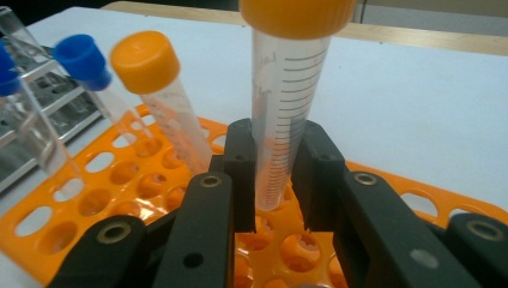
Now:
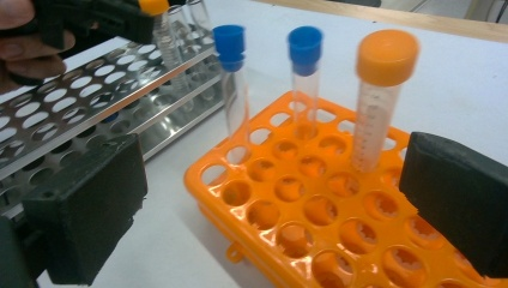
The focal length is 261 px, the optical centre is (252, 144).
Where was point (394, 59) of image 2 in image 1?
[140, 64]
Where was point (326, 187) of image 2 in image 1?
[163, 206]
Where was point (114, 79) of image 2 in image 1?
out of view
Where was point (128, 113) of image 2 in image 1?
out of view
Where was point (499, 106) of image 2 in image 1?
[342, 92]
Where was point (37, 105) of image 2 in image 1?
out of view
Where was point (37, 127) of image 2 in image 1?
out of view
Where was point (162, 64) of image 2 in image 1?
out of view
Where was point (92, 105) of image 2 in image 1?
out of view
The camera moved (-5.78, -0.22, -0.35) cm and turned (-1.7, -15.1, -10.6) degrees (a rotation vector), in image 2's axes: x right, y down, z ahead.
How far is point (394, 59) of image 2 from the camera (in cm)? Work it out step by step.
Match in image 1: (140, 64)
Lens distortion: small
With the camera's turn undone = (140, 64) rotated by (1.7, 15.1, 10.6) degrees = (230, 49)
Disparity in x = 230 − 394 = -164 px
Pixels from centre = 230 − 252 = -22 px
Depth = (focal length × move right − pixels from centre × move ahead) / disparity = (261 × (-5.78) − (-22) × (-0.35)) / (-164) = (-1508.58 − 7.7) / (-164) = -1516.28 / (-164) = 9.2 cm
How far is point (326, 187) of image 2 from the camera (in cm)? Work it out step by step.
Match in image 1: (163, 206)
Lens distortion: small
With the camera's turn undone = (163, 206) rotated by (1.7, 15.1, 10.6) degrees = (227, 184)
Disparity in x = 227 − 326 = -99 px
Pixels from centre = 227 − 252 = -25 px
Depth = (focal length × move right − pixels from centre × move ahead) / disparity = (261 × (-5.78) − (-25) × (-0.35)) / (-99) = (-1508.58 − 8.75) / (-99) = -1517.33 / (-99) = 15.3 cm
